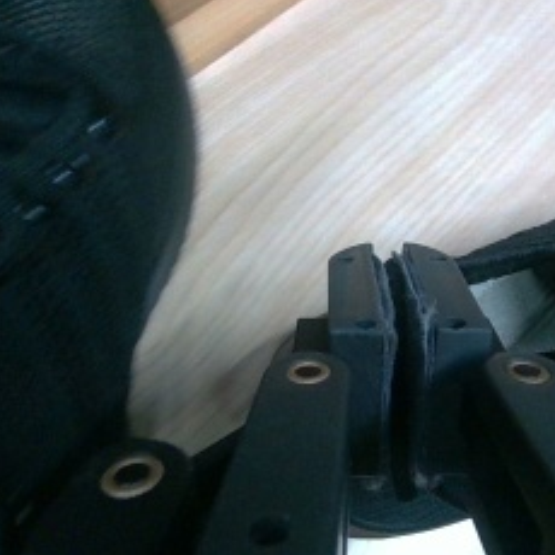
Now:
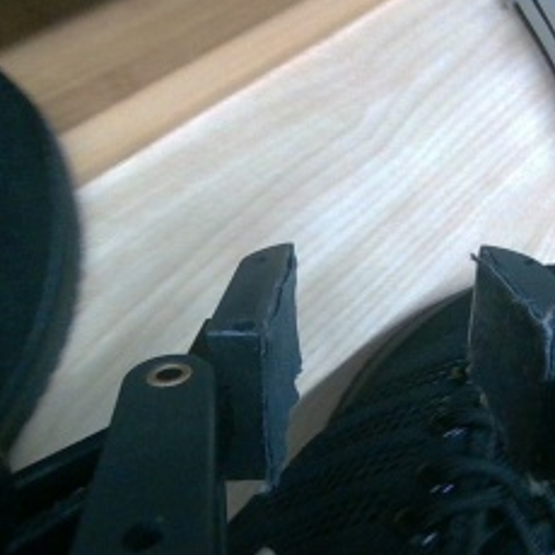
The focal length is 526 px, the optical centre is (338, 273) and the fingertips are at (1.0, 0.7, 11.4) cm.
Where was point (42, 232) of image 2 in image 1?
[174, 108]
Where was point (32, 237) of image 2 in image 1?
[170, 109]
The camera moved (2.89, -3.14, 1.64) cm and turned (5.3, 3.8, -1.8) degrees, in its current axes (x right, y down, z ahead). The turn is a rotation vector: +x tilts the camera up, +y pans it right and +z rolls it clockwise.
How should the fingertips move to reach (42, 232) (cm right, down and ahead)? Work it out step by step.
Same point in image 1: (174, 108)
Lens distortion: small
With the camera's turn undone = (174, 108) rotated by (-5.3, -3.8, 1.8) degrees = (144, 151)
Disparity in x = 144 - 42 = 102 px
Pixels from centre = 144 - 338 = -194 px
Depth = (focal length × move right - pixels from centre × move ahead) / disparity = (526 × 2.89 - (-194) × 1.64) / 102 = (1520.14 - (-318.16)) / 102 = 1838.3 / 102 = 18.0 cm
Right of the camera = (x - centre x) × depth / focal length = (42 - 338) × 18.0 / 526 = -10.1 cm
Down from the camera = (y - centre y) × depth / focal length = (232 - 273) × 18.0 / 526 = -1.4 cm
From the fingertips = (right, down, depth) - fingertips = (-10.1, -1.4, 18.0) - (1.0, 0.7, 11.4) = (-11.1, -2.1, 6.6) cm
Between the fingers? no
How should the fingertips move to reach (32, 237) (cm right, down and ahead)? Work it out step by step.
Same point in image 1: (170, 109)
Lens distortion: small
With the camera's turn undone = (170, 109) rotated by (-5.3, -3.8, 1.8) degrees = (140, 152)
Disparity in x = 140 - 32 = 108 px
Pixels from centre = 140 - 338 = -198 px
Depth = (focal length × move right - pixels from centre × move ahead) / disparity = (526 × 2.89 - (-198) × 1.64) / 108 = (1520.14 - (-324.72)) / 108 = 1844.86 / 108 = 17.1 cm
Right of the camera = (x - centre x) × depth / focal length = (32 - 338) × 17.1 / 526 = -9.9 cm
Down from the camera = (y - centre y) × depth / focal length = (237 - 273) × 17.1 / 526 = -1.2 cm
From the fingertips = (right, down, depth) - fingertips = (-9.9, -1.2, 17.1) - (1.0, 0.7, 11.4) = (-10.9, -1.9, 5.7) cm
Between the fingers? no
